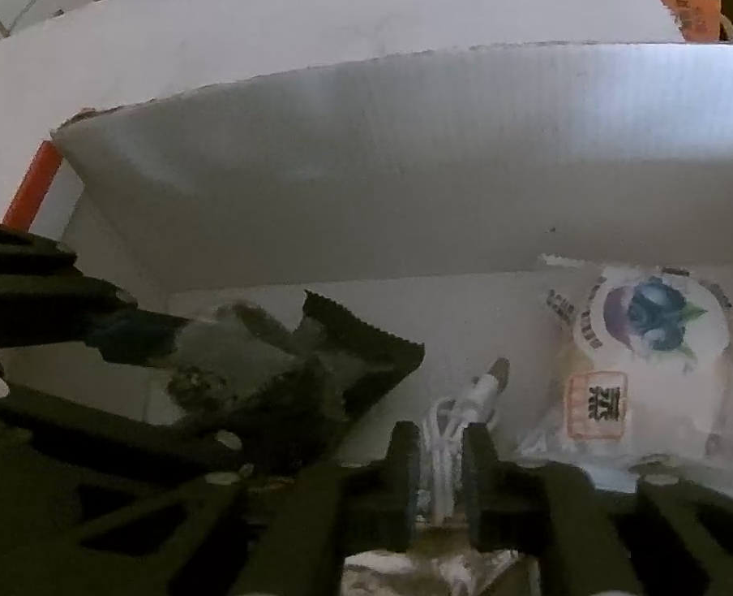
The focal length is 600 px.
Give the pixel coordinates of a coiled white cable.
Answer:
(460, 421)

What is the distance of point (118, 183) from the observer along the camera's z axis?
21.7 centimetres

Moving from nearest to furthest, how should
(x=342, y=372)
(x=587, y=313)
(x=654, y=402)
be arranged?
(x=654, y=402), (x=587, y=313), (x=342, y=372)

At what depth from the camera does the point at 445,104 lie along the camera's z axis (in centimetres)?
17.4

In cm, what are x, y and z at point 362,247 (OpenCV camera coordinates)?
(-0.2, -2.0, 23.8)

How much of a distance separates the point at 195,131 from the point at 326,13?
0.798ft

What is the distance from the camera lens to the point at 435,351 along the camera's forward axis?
0.763 feet

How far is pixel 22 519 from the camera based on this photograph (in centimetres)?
8.5

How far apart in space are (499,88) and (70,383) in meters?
0.179

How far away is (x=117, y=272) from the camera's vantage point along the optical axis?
0.241 metres

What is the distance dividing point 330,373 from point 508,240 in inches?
3.34

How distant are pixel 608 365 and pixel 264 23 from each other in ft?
1.174

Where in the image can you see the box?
[452, 161]

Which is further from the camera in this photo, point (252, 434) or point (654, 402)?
point (252, 434)

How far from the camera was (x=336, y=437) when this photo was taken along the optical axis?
20.0 cm

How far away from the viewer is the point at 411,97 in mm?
174

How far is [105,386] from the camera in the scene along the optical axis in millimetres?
226

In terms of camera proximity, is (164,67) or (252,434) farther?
(164,67)

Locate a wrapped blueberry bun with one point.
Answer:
(646, 356)

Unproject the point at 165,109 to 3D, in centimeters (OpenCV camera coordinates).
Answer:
(-6.9, -6.2, 18.7)
